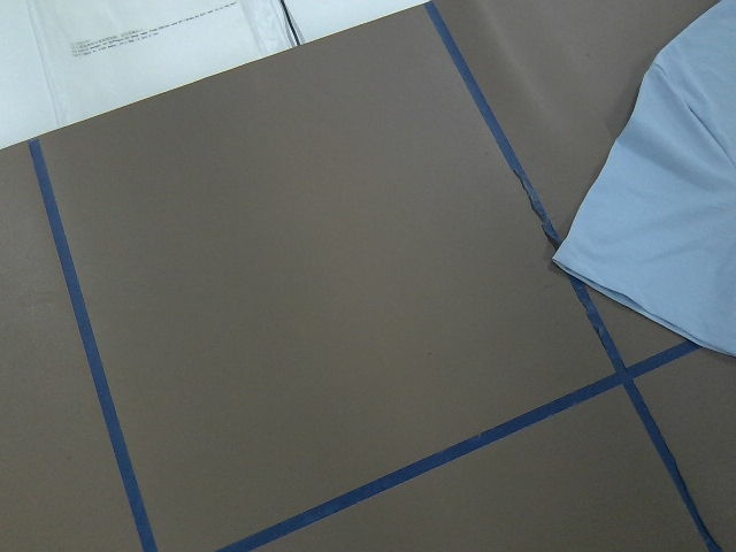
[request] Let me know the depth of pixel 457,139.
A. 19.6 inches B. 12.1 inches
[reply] A.
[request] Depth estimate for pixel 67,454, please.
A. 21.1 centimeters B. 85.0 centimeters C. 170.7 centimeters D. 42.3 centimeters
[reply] D.
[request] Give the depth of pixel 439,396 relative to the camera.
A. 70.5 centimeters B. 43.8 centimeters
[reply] B.
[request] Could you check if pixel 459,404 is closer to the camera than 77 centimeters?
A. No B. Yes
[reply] B.
